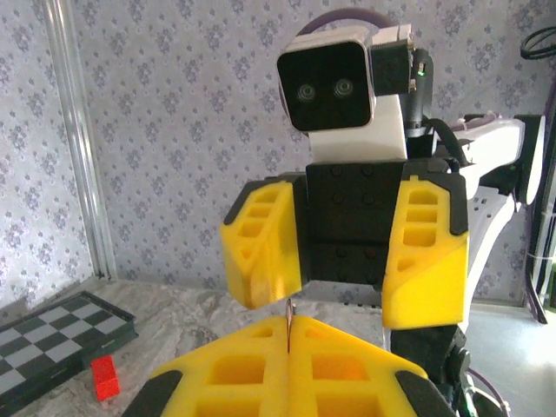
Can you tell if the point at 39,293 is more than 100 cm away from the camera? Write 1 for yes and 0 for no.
0

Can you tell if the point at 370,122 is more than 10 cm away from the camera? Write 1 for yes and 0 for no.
1

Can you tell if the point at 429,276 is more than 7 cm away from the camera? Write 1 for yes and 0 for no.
1

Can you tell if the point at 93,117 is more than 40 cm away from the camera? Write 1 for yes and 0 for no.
1

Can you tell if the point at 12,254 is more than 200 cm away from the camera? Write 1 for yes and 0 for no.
0

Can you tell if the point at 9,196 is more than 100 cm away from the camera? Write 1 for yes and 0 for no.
0

